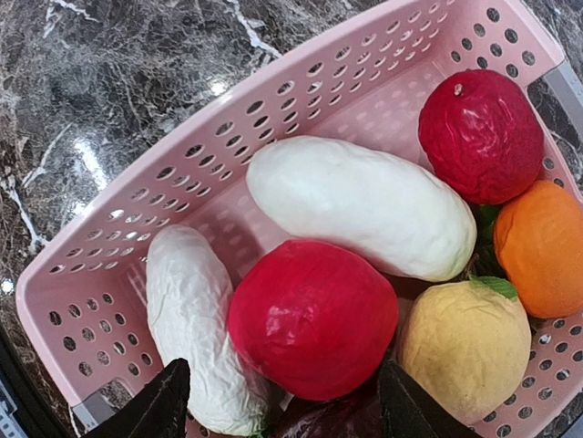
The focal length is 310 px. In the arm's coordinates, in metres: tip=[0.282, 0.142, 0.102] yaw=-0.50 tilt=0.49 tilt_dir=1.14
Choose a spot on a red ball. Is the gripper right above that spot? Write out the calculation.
Red ball: pixel (314, 312)
Spot straight below the gripper: (285, 359)
Error right in the image ≈ 0.011 m
Error up in the image ≈ 0.018 m
Image right, in the arm's axes = (cos(yaw), sin(yaw)) = (cos(-0.50), sin(-0.50)) = (0.878, -0.479)
Image up, in the arm's axes = (-sin(yaw), cos(yaw)) = (0.479, 0.878)
Move = error right × image right + error up × image up = 0.011 × (0.878, -0.479) + 0.018 × (0.479, 0.878) = (0.018, 0.011) m
Goal = tip + move = (0.282, 0.142) + (0.018, 0.011) = (0.300, 0.153) m
Distance to move = √(0.018² + 0.011²) = 0.021 m
Lined up (within 0.02 m)? 0.021 ≥ 0.02, so no
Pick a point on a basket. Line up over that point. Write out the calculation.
Basket: pixel (89, 268)
Spot straight below the gripper: (285, 359)
Error right in the image ≈ -0.112 m
Error up in the image ≈ 0.027 m
Image right, in the arm's axes = (cos(yaw), sin(yaw)) = (cos(-0.50), sin(-0.50)) = (0.878, -0.479)
Image up, in the arm's axes = (-sin(yaw), cos(yaw)) = (0.479, 0.878)
Move = error right × image right + error up × image up = -0.112 × (0.878, -0.479) + 0.027 × (0.479, 0.878) = (-0.085, 0.077) m
Goal = tip + move = (0.282, 0.142) + (-0.085, 0.077) = (0.197, 0.219) m
Distance to move = √((-0.085)² + 0.077²) = 0.115 m
Lined up to begin with (within 0.02 m)? 0.115 ≥ 0.02, so no
